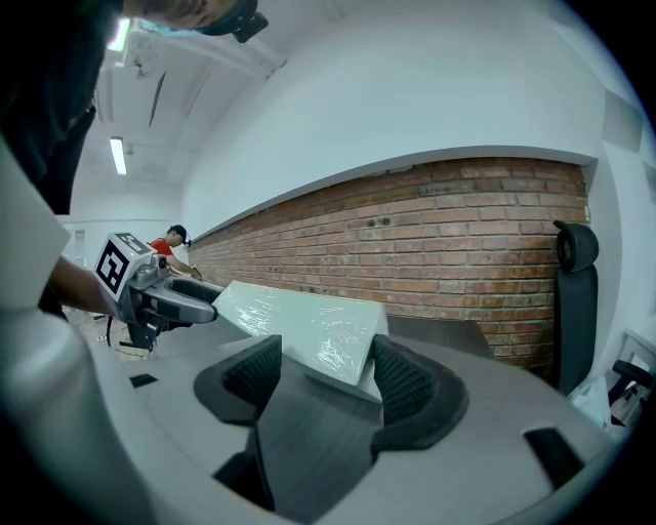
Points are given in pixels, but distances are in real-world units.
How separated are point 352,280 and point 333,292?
0.141 meters

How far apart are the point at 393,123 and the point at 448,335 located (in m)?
0.854

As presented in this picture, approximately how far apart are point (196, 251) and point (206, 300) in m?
3.318

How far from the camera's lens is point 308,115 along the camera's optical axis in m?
0.698

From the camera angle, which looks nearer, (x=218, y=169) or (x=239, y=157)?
(x=239, y=157)

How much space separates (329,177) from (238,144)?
117.1 centimetres

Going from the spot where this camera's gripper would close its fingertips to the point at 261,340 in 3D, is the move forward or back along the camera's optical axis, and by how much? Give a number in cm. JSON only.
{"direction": "back", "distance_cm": 2.7}

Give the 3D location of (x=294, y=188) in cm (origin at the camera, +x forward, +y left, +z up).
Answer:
(79.2, 16.0, 38.8)

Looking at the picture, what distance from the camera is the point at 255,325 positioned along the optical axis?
0.398 ft

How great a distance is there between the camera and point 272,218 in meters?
1.124

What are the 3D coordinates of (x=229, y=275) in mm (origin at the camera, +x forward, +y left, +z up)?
(1648, 1115, -188)

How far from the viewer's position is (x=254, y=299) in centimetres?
14.0

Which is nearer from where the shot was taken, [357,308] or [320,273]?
[357,308]

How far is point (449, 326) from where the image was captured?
1.637 feet

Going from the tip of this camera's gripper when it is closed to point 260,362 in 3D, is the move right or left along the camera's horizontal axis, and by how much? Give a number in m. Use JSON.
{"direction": "left", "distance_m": 0.025}

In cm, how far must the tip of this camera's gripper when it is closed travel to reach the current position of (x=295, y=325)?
1.5

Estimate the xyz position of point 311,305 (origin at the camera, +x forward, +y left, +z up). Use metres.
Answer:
(0.114, 0.010, -0.035)

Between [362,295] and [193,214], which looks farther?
[193,214]

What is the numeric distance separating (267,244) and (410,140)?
1.113 m

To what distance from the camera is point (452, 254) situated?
0.532 m

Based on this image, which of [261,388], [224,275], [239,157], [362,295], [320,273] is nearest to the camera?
[261,388]

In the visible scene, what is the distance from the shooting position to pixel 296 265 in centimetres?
101.5

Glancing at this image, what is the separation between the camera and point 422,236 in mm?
596

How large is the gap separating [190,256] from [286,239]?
3498mm

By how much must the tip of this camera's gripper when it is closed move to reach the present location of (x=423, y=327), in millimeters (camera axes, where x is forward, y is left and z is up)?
(431, -413, -226)

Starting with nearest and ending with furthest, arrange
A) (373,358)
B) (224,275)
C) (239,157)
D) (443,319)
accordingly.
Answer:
(373,358), (443,319), (239,157), (224,275)

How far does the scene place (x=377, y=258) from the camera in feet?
2.354
